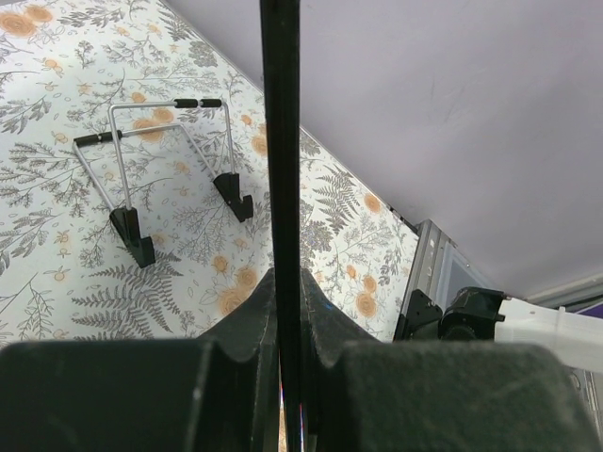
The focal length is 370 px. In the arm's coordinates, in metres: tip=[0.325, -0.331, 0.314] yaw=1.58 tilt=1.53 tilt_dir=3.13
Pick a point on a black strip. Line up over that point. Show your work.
Black strip: pixel (89, 140)
Where the gripper would land: (130, 403)
Offset right in the picture ≈ -0.127 m
Offset up in the picture ≈ 0.270 m
Picture right, in the arm's axes = (cos(yaw), sin(yaw)) = (cos(1.58), sin(1.58)) = (-0.009, 1.000)
Picture up, in the arm's axes = (-sin(yaw), cos(yaw)) = (-1.000, -0.009)
Move = offset right · picture right + offset up · picture up = -0.127 · (-0.009, 1.000) + 0.270 · (-1.000, -0.009) = (-0.269, -0.129) m
New position = tip + move = (0.325, -0.331) + (-0.269, -0.129) = (0.056, -0.460) m
Distance to move = √((-0.269)² + (-0.129)²) = 0.298 m
Already lined up (within 0.02 m)? 0.298 ≥ 0.02, so no
